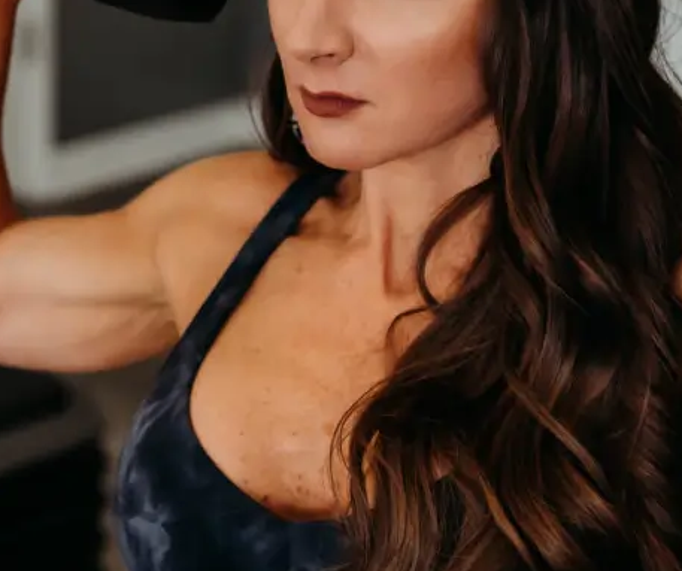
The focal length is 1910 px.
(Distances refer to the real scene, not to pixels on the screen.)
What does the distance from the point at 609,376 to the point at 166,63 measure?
4.06 meters

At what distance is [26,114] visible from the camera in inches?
181

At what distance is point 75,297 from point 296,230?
160 millimetres

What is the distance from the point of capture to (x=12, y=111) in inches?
181

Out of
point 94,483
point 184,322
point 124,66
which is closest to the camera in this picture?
point 184,322

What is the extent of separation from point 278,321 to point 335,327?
0.04m

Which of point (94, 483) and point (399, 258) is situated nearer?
point (399, 258)

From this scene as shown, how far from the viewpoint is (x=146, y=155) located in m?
5.00

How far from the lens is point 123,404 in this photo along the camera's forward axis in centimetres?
351

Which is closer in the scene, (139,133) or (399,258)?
(399,258)

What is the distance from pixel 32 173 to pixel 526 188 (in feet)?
12.0

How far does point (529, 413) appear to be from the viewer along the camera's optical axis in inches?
42.8

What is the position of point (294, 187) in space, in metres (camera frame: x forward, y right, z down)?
(1.32, -0.03, -0.07)

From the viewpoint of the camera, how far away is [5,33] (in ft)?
4.29

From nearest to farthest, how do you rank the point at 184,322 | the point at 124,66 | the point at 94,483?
the point at 184,322
the point at 94,483
the point at 124,66

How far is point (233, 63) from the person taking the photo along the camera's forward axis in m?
5.28

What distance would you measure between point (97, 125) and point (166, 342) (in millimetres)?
3537

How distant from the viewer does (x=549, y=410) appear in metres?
1.08

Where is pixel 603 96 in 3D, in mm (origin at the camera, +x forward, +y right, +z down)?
(1097, 152, -110)

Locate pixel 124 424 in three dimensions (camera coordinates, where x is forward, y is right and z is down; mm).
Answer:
(3420, -378, 242)

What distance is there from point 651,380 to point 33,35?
11.9 ft

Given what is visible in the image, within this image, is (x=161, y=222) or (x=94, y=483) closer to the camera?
(x=161, y=222)

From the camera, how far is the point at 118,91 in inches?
194
